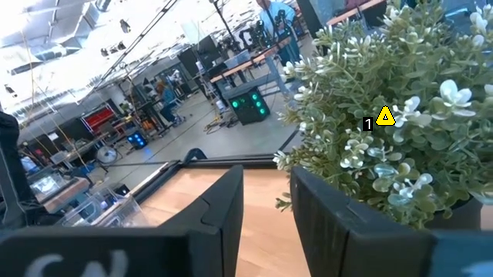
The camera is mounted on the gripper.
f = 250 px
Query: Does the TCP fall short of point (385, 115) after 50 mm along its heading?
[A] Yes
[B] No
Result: B
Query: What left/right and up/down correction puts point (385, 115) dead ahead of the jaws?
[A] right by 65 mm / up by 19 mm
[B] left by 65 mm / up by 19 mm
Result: A
